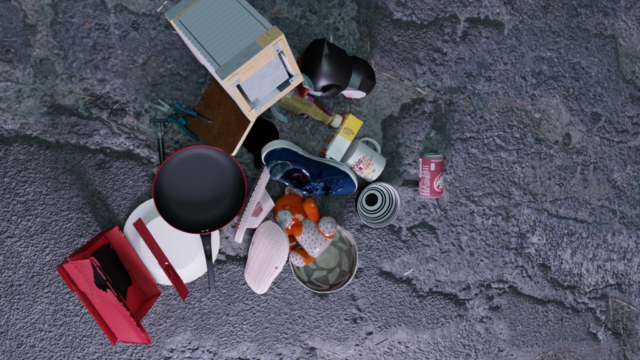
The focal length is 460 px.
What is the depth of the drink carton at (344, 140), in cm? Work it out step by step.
Edges: (354, 116), (329, 158)
Actual size across the line of sight ≈ 12.5 cm
Size in the image = √((354 - 329)² + (158 - 116)²) = 49 px
Distance from the camera = focal length × actual size / size in the image = 460 × 12.5 / 49 = 117.3 cm
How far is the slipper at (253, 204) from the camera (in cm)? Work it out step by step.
Edges: (268, 170), (235, 241)
Actual size across the line of sight ≈ 19.2 cm
Size in the image = √((268 - 235)² + (241 - 170)²) = 78 px
Distance from the camera = focal length × actual size / size in the image = 460 × 19.2 / 78 = 113.2 cm
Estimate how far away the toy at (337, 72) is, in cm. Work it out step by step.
Edges: (299, 69), (373, 69)
Actual size across the line of sight ≈ 17.4 cm
Size in the image = 373 - 299 = 74 px
Distance from the camera = focal length × actual size / size in the image = 460 × 17.4 / 74 = 108.2 cm
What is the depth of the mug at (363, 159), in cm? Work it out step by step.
Edges: (349, 145), (383, 169)
Actual size across the line of sight ≈ 10.7 cm
Size in the image = √((383 - 349)² + (169 - 145)²) = 42 px
Distance from the camera = focal length × actual size / size in the image = 460 × 10.7 / 42 = 117.2 cm
